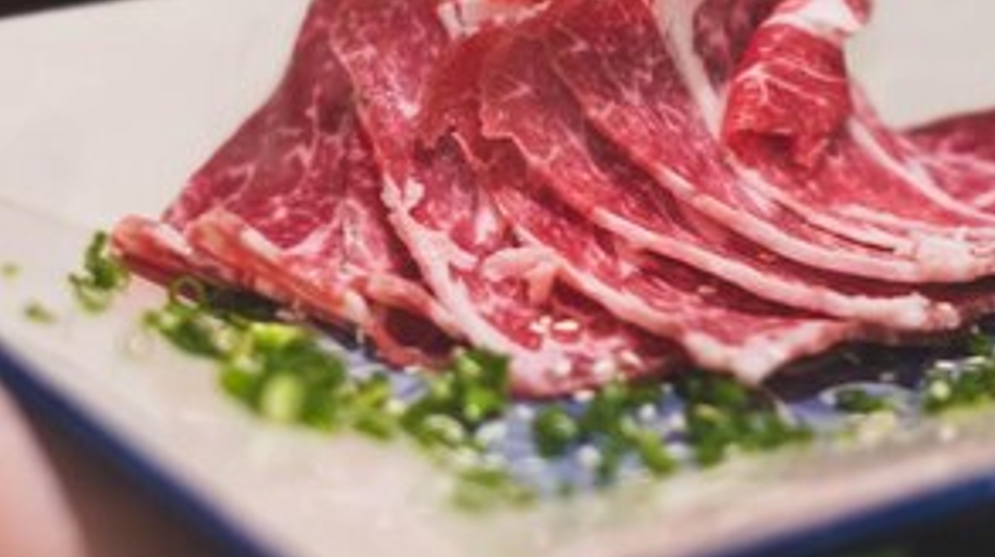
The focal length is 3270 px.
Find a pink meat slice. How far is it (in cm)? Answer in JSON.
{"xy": [653, 208], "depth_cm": 52.6}
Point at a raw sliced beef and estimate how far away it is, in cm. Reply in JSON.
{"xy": [636, 168], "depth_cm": 52.7}
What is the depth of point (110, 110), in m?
0.545
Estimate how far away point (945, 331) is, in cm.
50.5
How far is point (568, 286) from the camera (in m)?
0.510
